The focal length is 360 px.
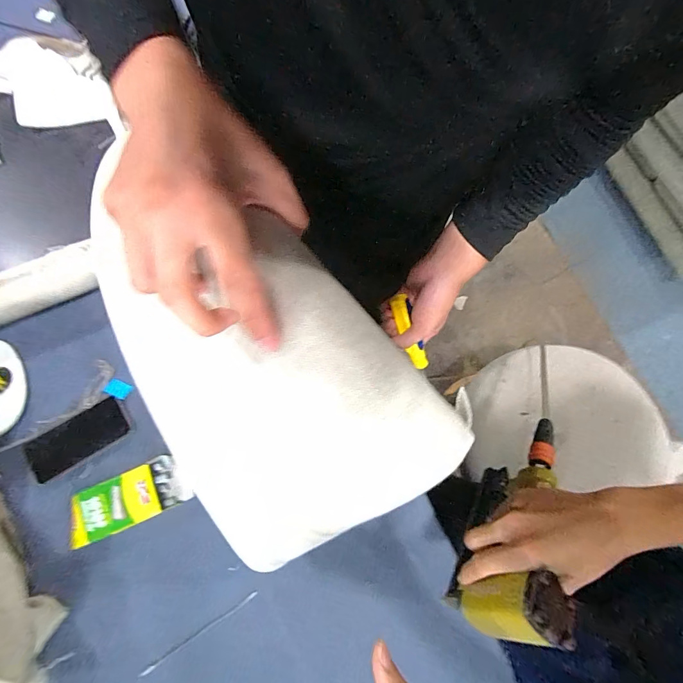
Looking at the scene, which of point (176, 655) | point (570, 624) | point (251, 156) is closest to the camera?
point (251, 156)

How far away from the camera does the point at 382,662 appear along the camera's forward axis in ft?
0.74

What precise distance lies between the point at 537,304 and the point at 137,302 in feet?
4.76

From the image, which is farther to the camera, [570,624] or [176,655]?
[176,655]

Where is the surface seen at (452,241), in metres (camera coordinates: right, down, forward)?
(0.137, -0.123, 0.445)

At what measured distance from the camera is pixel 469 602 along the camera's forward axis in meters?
0.34

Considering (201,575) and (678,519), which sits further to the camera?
(201,575)

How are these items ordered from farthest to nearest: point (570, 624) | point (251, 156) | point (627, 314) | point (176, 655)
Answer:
point (627, 314) → point (176, 655) → point (570, 624) → point (251, 156)

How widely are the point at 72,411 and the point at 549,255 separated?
1.61 metres

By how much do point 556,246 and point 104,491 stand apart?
1641mm

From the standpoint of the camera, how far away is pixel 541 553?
0.32m

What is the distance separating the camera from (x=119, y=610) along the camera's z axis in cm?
53.7

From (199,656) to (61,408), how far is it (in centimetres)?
43.6

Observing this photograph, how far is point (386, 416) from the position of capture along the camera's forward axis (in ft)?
0.65

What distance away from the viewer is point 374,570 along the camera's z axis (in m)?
0.56

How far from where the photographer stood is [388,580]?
0.55 metres

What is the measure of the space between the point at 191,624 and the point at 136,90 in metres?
0.66

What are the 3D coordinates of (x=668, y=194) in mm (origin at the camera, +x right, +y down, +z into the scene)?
(1250, -561, 1377)

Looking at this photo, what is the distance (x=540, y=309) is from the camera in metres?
1.47

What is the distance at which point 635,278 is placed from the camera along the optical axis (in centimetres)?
151.9

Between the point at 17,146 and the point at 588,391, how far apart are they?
49.26 inches

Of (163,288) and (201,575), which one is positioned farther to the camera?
(201,575)

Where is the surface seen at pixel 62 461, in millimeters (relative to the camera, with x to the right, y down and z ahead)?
(-440, 190, 568)
